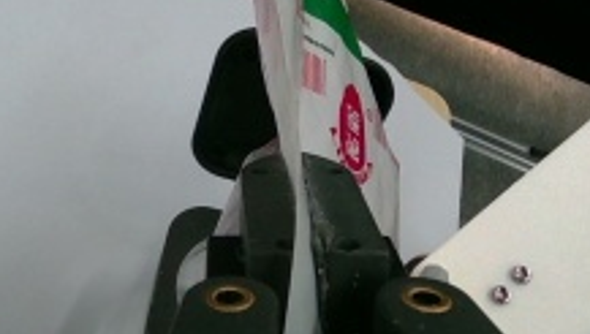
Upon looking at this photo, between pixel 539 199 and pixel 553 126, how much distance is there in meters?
1.530

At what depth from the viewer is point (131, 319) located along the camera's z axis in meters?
0.306

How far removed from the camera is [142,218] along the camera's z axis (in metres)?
0.342

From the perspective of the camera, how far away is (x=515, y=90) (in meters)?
1.593

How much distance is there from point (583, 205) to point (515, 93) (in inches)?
60.55

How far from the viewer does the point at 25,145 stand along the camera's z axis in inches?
13.63

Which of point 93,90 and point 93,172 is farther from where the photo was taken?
point 93,90

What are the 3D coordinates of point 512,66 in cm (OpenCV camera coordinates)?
(58.1, -27.2, 165.3)

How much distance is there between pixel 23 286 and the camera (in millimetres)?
297

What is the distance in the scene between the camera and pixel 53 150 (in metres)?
0.350

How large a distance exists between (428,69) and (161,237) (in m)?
1.295

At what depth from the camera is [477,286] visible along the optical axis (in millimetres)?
140

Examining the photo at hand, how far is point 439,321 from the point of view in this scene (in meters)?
0.069

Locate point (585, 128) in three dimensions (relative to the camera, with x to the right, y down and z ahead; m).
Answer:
(0.073, -0.010, 0.157)

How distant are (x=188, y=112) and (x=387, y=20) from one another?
1.285m

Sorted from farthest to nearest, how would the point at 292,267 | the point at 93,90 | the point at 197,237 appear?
the point at 93,90, the point at 197,237, the point at 292,267

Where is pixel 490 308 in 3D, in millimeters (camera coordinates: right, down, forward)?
(44, 32, 138)

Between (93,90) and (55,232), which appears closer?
(55,232)

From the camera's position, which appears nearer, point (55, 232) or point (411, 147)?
point (55, 232)

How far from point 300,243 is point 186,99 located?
33.5 centimetres

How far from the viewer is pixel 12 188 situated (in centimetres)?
32.7

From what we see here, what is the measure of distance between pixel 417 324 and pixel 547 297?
82 mm

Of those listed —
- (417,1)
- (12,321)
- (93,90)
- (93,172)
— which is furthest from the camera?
(417,1)
